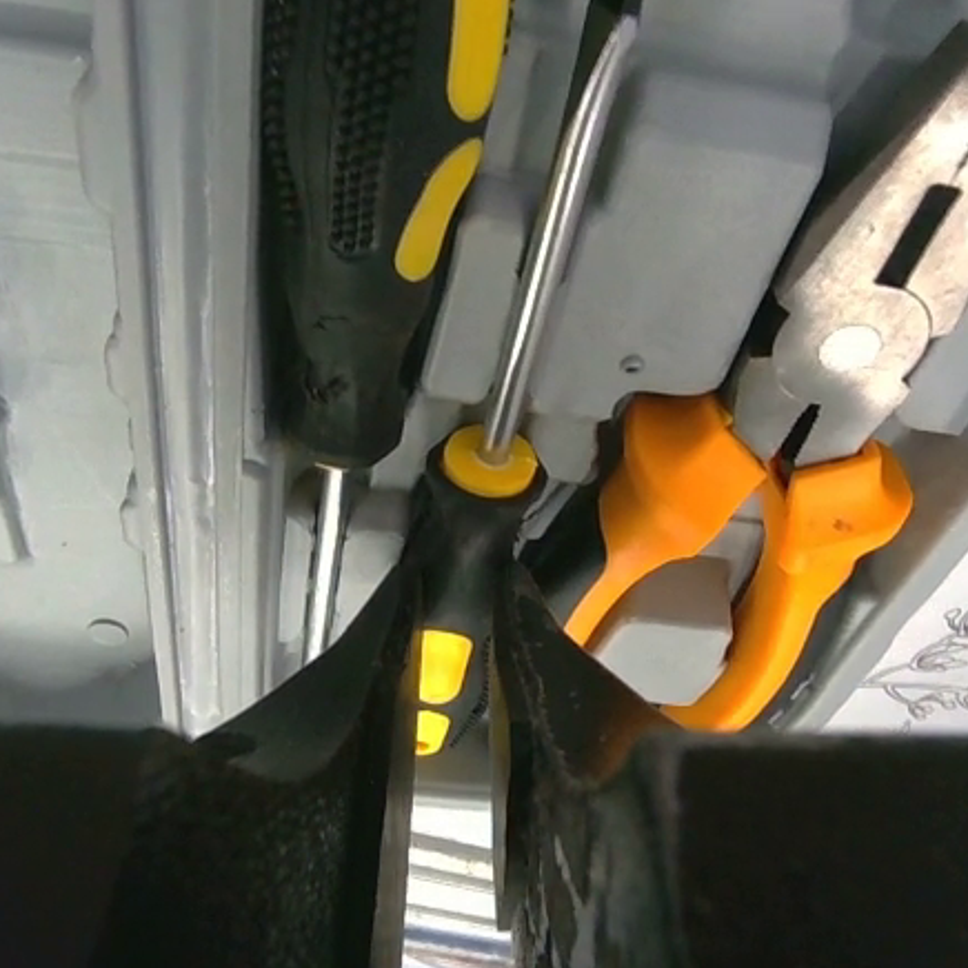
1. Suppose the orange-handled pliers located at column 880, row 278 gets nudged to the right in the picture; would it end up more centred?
No
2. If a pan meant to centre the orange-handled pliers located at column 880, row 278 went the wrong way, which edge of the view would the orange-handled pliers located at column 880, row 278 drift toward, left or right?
Right
